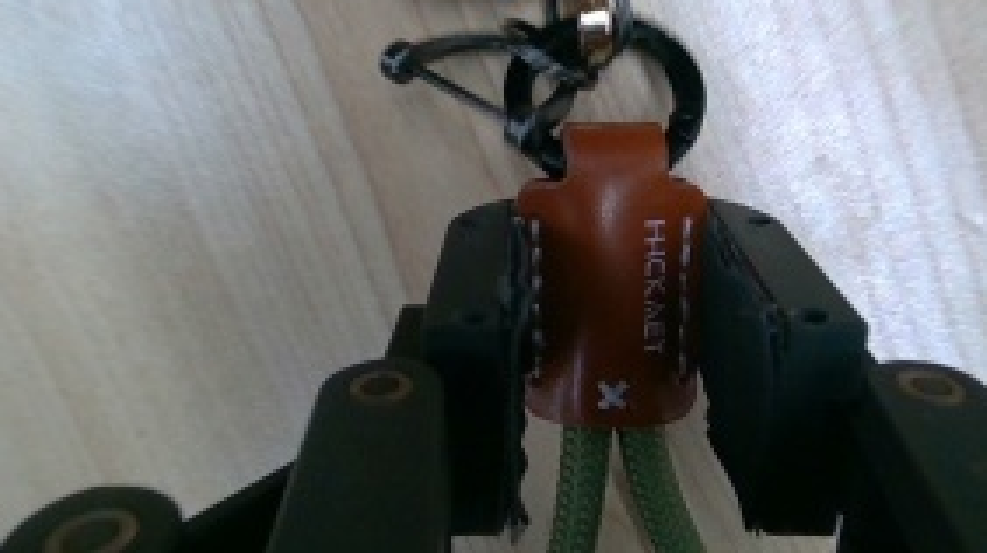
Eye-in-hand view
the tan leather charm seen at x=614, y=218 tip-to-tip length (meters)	0.034
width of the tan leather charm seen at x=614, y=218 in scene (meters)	0.019
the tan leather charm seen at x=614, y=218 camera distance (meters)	0.083
